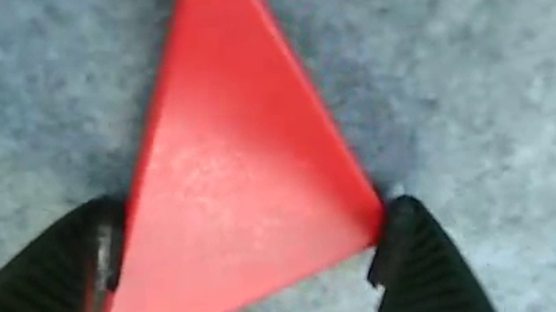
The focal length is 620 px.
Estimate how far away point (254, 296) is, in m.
0.12
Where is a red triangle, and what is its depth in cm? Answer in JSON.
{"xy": [254, 196], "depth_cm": 10.6}
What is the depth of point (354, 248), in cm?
11.2
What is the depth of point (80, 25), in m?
0.10
